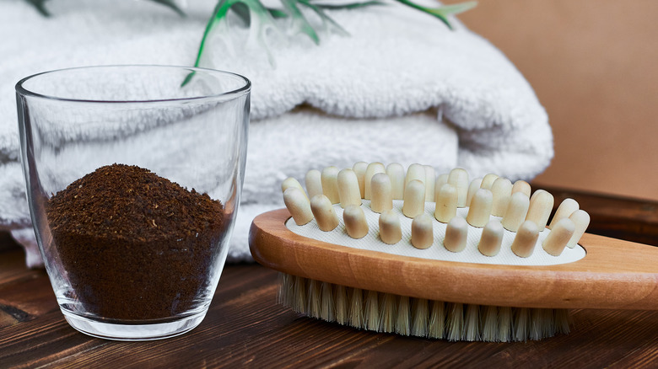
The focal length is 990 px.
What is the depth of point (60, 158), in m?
0.342
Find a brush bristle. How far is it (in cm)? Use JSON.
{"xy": [419, 313], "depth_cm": 35.0}
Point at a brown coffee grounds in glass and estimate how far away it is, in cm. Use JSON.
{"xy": [135, 242], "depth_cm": 33.2}
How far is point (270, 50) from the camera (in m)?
0.444
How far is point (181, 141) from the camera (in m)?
0.350
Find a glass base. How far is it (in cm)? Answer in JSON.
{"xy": [134, 329], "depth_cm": 34.5}
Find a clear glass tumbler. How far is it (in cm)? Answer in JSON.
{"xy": [132, 189], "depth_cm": 33.6}
